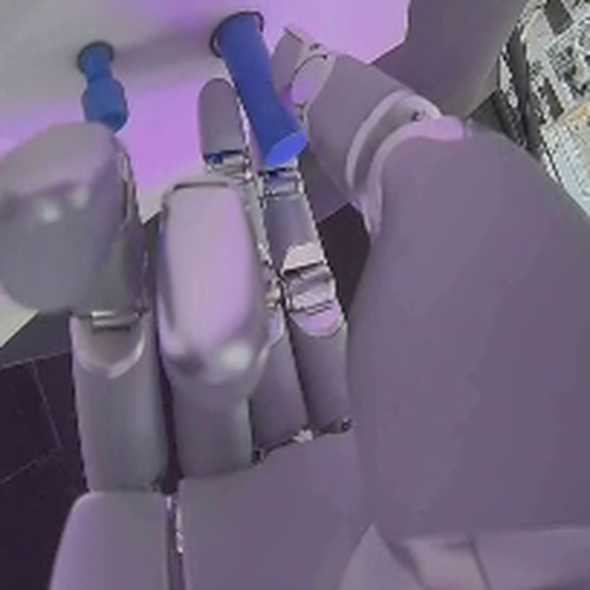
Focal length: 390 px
Depth reading at the slim blue peg at x=255, y=85 in centimetres?
Approx. 12.1 cm
distance from camera to the point at x=96, y=65 in centimetres?
Approx. 10.2 cm
quick q: the point at x=556, y=15 under 100 cm from the cam? True or false?
False
